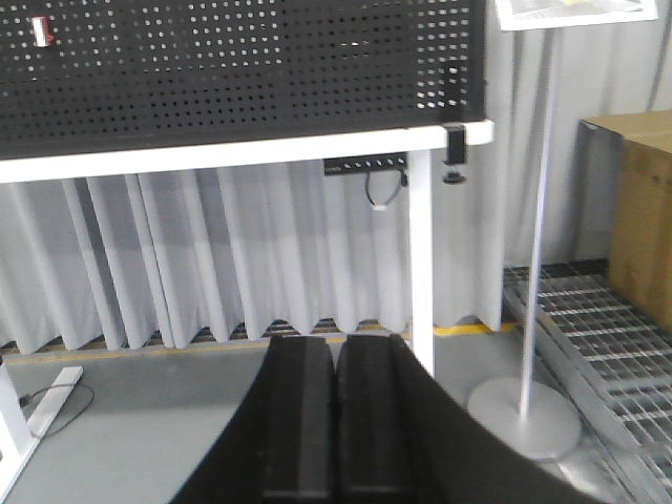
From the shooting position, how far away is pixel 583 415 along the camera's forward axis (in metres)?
1.33

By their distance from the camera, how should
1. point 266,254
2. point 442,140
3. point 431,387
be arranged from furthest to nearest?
point 266,254 > point 442,140 > point 431,387

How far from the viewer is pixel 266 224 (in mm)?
1632

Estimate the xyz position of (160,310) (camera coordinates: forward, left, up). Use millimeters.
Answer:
(1670, 560, -246)

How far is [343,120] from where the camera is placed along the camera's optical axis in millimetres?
805

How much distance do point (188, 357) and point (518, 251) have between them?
118.3 cm

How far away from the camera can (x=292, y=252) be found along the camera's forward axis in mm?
1625

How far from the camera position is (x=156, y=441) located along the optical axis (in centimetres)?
138.7

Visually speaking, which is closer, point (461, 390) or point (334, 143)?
point (334, 143)

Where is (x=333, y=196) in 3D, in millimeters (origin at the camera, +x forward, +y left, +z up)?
(1568, 5, 112)

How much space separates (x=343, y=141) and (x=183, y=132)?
0.25 metres

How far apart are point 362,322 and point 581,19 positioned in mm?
1161

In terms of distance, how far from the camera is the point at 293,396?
91 mm

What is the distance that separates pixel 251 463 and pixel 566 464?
1.38m

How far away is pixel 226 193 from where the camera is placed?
1533 millimetres

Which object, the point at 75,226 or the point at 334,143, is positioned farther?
the point at 75,226

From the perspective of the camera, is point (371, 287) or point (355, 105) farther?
point (371, 287)

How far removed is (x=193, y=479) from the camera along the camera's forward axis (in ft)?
0.23

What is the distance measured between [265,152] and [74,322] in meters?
1.28

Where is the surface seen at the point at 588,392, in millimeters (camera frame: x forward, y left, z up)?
(1269, -615, -385)

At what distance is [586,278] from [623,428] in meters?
0.58

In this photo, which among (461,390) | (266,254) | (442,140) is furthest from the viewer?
(266,254)

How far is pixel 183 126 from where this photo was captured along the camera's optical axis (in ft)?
2.63
